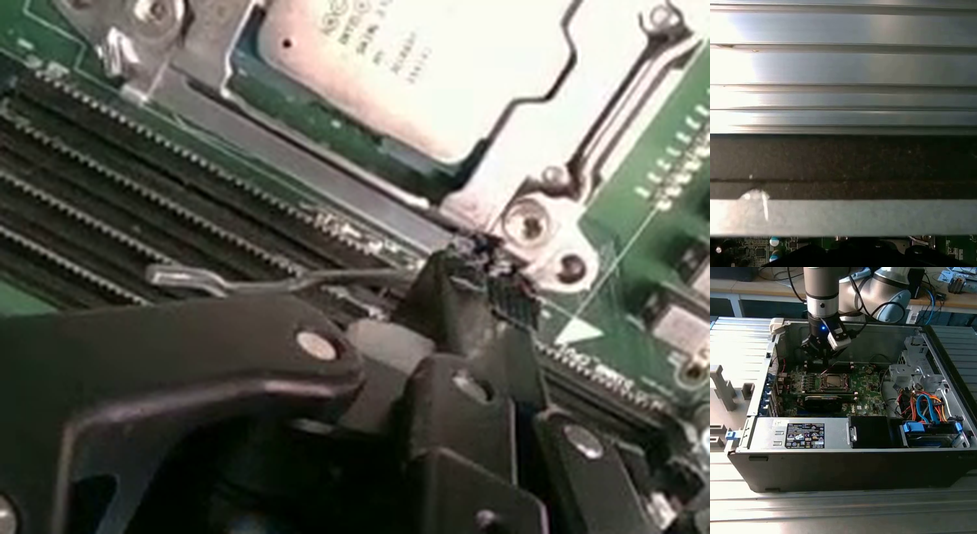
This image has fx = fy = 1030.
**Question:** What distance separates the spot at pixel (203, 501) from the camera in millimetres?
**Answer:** 106 millimetres

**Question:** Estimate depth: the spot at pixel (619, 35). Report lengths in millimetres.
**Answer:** 160 millimetres

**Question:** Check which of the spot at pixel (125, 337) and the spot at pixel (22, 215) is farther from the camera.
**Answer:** The spot at pixel (22, 215)

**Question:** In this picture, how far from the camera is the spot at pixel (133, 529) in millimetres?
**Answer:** 101 millimetres

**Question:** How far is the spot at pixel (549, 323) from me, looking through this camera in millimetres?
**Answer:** 188 millimetres

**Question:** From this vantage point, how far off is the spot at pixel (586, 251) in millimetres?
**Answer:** 181 millimetres

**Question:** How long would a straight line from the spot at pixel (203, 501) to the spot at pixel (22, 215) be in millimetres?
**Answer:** 95 millimetres

